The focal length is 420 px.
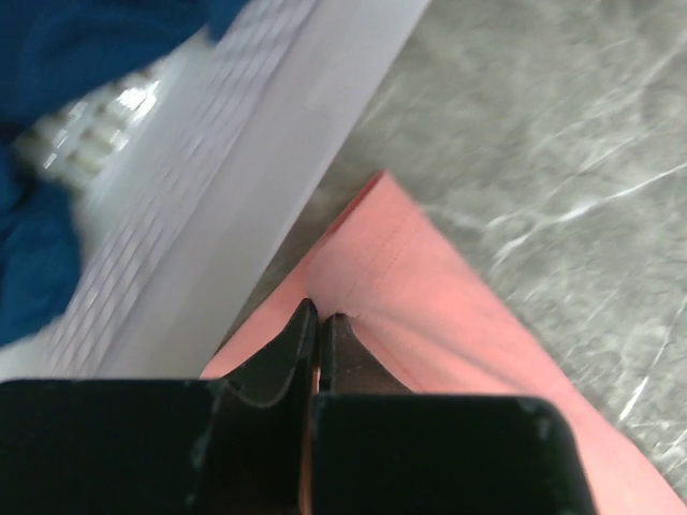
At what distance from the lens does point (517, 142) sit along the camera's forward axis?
7.67 inches

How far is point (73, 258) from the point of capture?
14.2 centimetres

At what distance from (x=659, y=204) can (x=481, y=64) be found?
13.3 centimetres

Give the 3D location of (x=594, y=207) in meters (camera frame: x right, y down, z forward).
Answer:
(0.130, -0.027, 0.215)

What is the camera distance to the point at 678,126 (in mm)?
217

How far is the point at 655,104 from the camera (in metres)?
0.210

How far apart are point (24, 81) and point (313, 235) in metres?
0.108

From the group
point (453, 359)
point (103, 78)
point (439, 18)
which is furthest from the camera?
point (453, 359)

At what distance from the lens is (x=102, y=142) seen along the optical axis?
0.148 m

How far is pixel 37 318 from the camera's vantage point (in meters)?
0.139

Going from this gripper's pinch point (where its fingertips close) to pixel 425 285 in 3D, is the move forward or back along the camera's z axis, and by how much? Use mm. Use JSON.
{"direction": "forward", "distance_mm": 39}

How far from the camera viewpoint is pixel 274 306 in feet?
0.587

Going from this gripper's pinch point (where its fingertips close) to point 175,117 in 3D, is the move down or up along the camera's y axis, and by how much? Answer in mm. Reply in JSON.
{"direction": "up", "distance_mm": 67}

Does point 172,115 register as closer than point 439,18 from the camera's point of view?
Yes

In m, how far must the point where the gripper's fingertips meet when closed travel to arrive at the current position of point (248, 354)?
0.050

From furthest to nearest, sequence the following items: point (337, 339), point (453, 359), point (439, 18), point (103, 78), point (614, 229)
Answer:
1. point (614, 229)
2. point (453, 359)
3. point (439, 18)
4. point (103, 78)
5. point (337, 339)

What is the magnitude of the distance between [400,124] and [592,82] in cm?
10.0

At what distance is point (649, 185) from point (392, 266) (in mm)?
154

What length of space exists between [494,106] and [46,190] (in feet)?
0.592

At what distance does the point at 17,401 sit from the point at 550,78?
22.1 centimetres

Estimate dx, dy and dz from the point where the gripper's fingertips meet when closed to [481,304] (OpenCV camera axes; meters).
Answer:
(0.074, 0.004, 0.055)

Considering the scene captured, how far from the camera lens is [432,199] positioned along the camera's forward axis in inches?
7.47

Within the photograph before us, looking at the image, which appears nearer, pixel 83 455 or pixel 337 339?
pixel 83 455

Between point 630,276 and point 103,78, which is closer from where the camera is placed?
point 103,78

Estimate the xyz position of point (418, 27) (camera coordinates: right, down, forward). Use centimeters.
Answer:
(3.1, -9.5, 17.0)

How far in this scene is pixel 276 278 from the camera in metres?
0.179

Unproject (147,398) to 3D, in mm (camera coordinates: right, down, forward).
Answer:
(-16, 11, 33)
